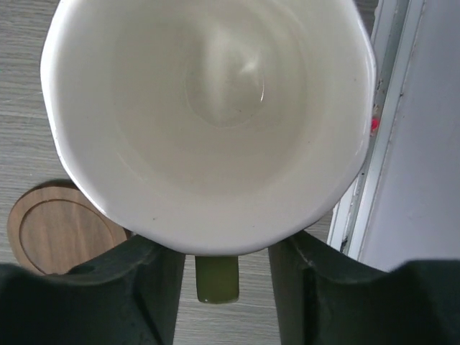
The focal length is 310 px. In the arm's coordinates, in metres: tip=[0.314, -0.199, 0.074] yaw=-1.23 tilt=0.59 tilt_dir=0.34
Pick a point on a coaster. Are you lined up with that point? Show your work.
Coaster: at (62, 233)
Where the gripper would land: (226, 214)
Error right in the picture ≈ -0.120 m
Error up in the picture ≈ -0.043 m
Picture right, in the arm's axes = (cos(yaw), sin(yaw)) = (cos(-1.23), sin(-1.23)) = (0.334, -0.942)
Picture up, in the arm's axes = (-sin(yaw), cos(yaw)) = (0.942, 0.334)
Move = error right × picture right + error up × picture up = -0.120 × (0.334, -0.942) + (-0.043) × (0.942, 0.334) = (-0.081, 0.099) m
New position = tip + move = (0.314, -0.199) + (-0.081, 0.099) = (0.233, -0.100) m
Distance to move = √((-0.081)² + 0.099²) = 0.128 m
Lined up (within 0.02 m)? 0.128 ≥ 0.02, so no
